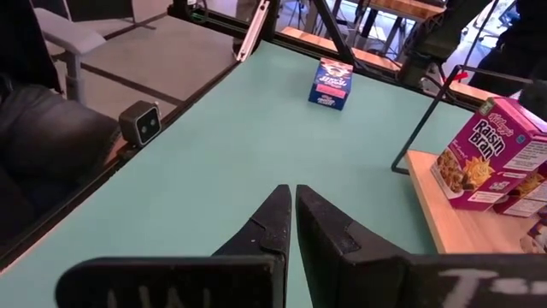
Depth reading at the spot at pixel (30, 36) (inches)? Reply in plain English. The range from the camera to the spot at pixel (30, 36) is 25.4 in.
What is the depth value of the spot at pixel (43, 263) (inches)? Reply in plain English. The range from the camera to the spot at pixel (43, 263) is 10.2 in.
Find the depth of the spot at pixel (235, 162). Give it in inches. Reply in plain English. Looking through the camera, the spot at pixel (235, 162) is about 15.6 in away.
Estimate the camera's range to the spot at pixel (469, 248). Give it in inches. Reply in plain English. The distance between the lens and the spot at pixel (469, 248) is 11.9 in.
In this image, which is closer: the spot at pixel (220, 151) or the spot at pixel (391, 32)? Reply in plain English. Of the spot at pixel (220, 151) and the spot at pixel (391, 32), the shallower in depth is the spot at pixel (220, 151).
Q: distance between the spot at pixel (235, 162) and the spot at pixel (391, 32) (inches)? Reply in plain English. Straight-line distance, the spot at pixel (235, 162) to the spot at pixel (391, 32): 117.1 in.
